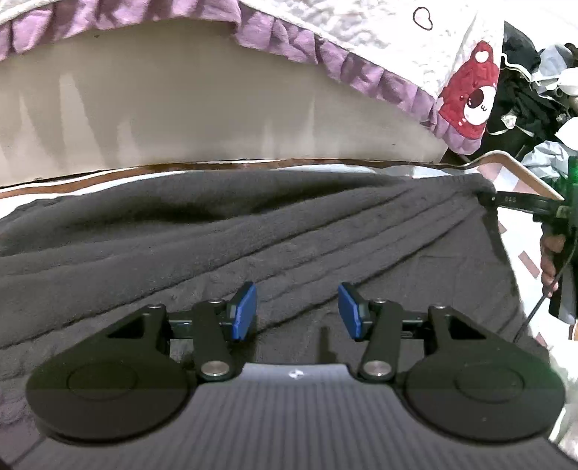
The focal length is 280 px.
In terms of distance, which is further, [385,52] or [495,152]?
[495,152]

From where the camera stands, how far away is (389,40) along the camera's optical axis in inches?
11.93

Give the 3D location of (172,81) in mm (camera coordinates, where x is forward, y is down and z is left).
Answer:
(278, -185, 143)

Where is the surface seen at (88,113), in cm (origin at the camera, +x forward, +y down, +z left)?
(25.3, -14.9, 25.4)

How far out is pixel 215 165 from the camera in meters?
0.373

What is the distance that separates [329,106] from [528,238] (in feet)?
1.858

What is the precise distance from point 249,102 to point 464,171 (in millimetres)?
646

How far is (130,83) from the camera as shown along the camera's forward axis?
0.255m

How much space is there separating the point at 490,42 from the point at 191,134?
62.1 centimetres

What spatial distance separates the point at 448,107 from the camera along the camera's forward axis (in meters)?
0.466

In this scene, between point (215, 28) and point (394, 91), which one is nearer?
point (215, 28)

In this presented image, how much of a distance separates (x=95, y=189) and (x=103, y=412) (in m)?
0.325

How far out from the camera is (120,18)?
7.00 inches

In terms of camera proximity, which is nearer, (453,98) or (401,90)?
(401,90)

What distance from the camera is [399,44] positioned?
0.308m

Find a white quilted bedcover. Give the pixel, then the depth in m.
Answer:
(364, 35), 0.296 m

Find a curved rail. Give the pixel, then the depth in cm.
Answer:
(512, 165), 54.6 cm

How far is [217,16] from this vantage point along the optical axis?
189 mm

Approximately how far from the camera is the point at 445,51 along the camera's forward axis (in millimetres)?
323
